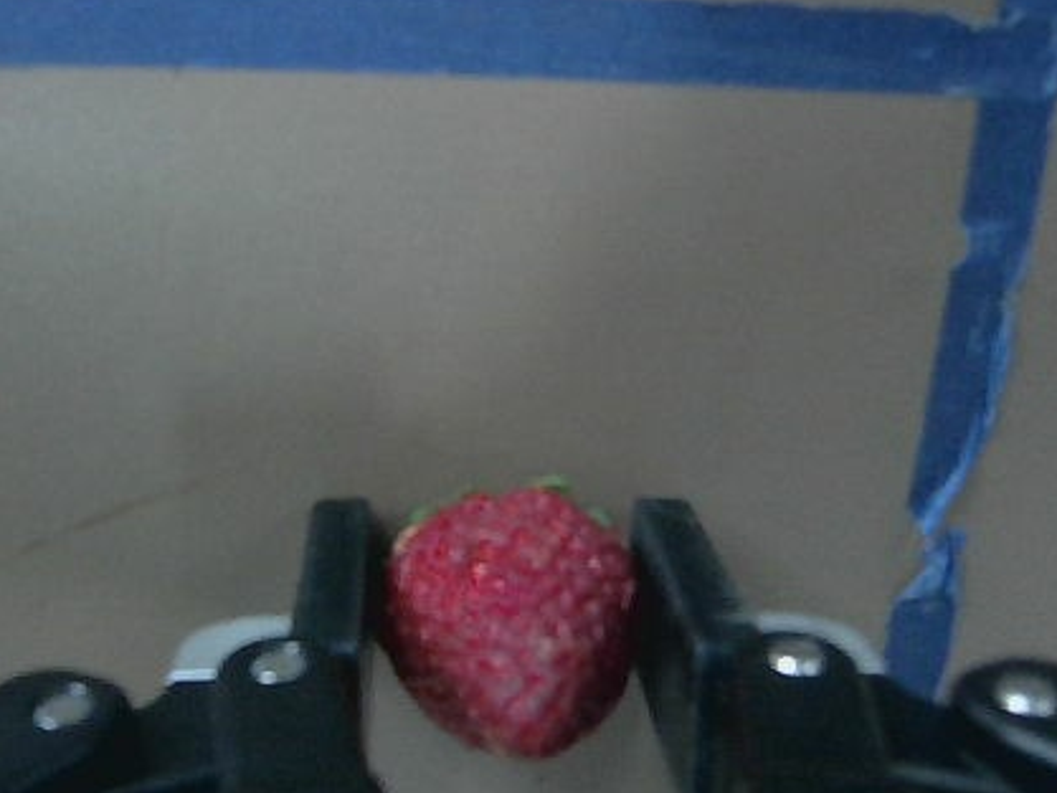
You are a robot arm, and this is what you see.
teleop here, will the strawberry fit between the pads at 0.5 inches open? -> No.
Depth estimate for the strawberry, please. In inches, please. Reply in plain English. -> The range from the camera to the strawberry is 5.2 inches.
